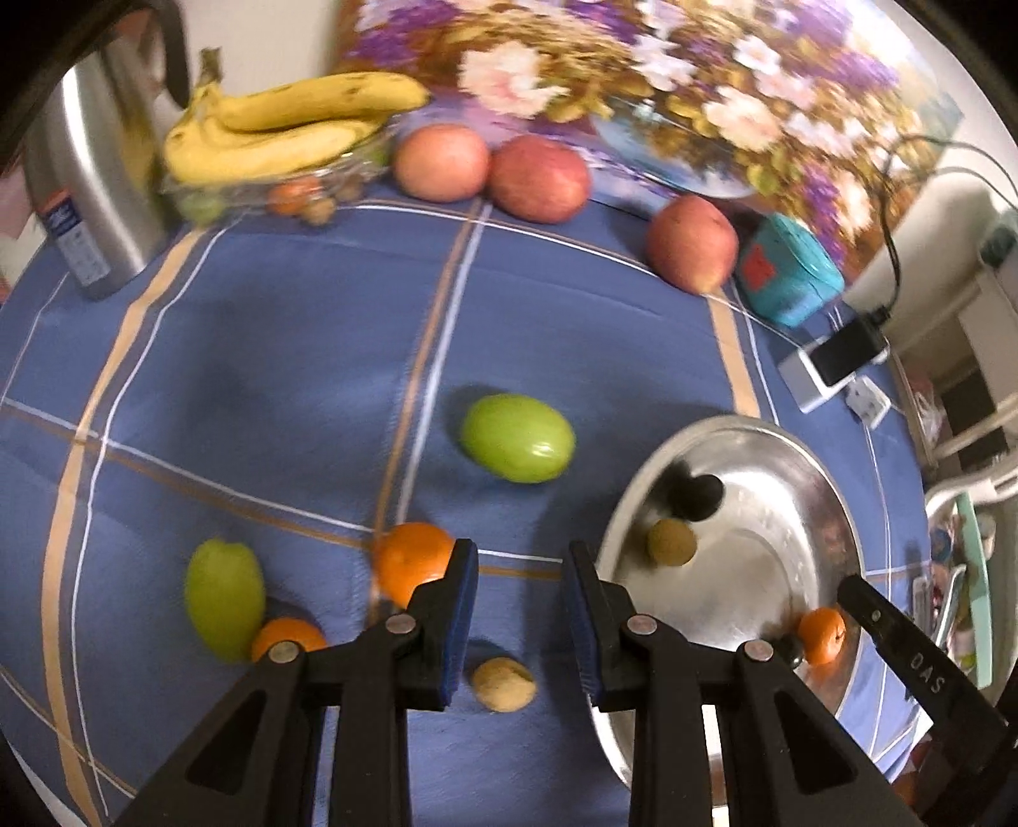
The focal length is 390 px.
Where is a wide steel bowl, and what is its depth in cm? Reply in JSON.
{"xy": [775, 552], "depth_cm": 20.9}
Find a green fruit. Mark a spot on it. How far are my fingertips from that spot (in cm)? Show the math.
Where the fingertips would meet: at (514, 548), depth ~ 13.1 cm
Green fruit: at (514, 434), depth ~ 16.2 cm
Forward = object depth - fingertip depth = 16.2 - 13.1 = 3.1 cm
Right of the fingertips ~ 0.0 cm
Down from the fingertips ~ -4.0 cm
Total distance = sqrt(forward**2 + right**2 + down**2) = sqrt(3.1**2 + 0.0**2 + (-4.0)**2) = 5.1 cm
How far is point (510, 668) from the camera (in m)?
0.141
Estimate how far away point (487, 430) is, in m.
0.164
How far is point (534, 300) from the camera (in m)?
0.229
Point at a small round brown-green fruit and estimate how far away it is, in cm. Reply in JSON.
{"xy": [503, 684], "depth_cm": 13.6}
